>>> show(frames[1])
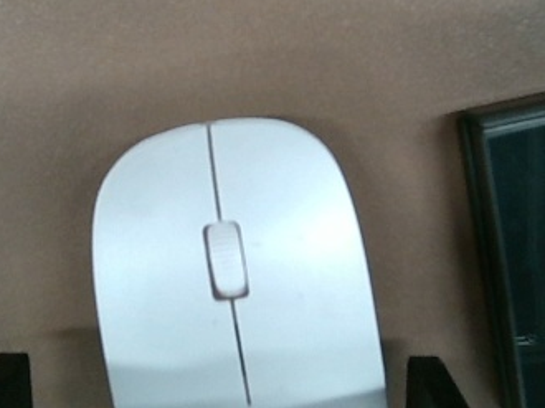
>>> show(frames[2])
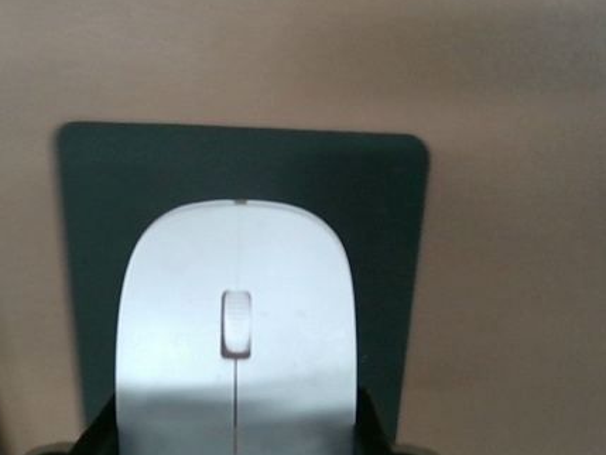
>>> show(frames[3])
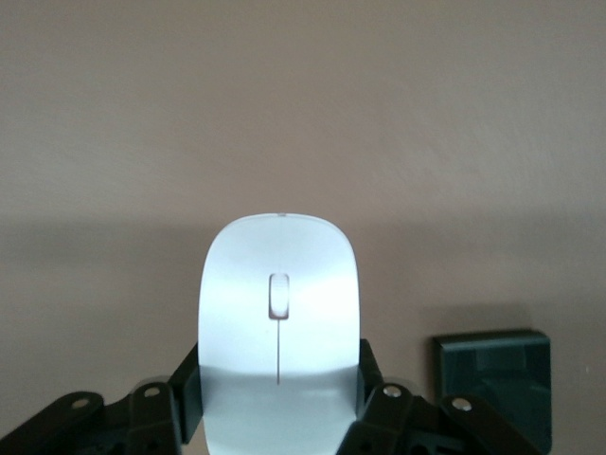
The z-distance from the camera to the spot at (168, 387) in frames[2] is 12.3 centimeters.
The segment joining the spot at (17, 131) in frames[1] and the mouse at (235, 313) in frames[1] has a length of 6.4 centimeters.
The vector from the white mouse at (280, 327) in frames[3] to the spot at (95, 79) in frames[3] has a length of 20.8 centimeters.
